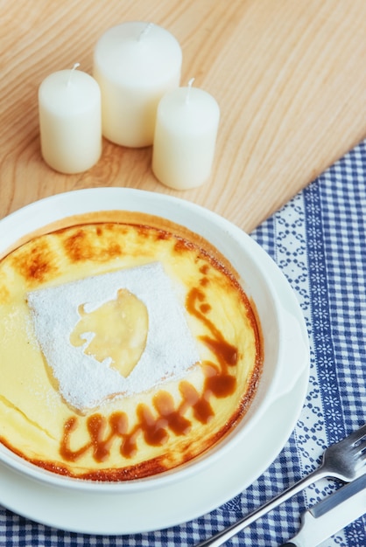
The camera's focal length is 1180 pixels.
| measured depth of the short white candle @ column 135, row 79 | 78.0 cm |
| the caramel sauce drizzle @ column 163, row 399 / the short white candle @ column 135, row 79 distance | 24.3 cm |
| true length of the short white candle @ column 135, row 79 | 8.4 cm |
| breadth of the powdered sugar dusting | 8.5 cm |
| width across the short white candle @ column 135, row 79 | 5.7 cm |
